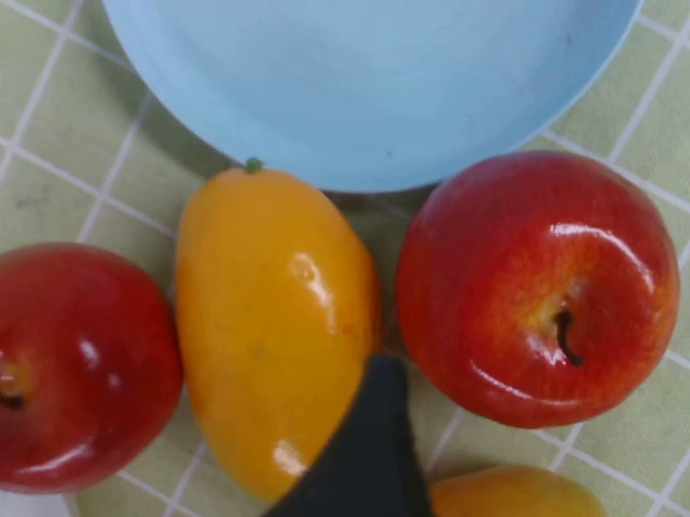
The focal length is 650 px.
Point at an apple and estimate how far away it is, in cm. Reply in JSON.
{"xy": [537, 271], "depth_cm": 17.5}
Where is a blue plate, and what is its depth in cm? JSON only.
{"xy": [356, 96], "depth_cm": 23.3}
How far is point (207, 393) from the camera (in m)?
0.201
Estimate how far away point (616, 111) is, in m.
0.226
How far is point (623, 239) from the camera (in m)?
0.174
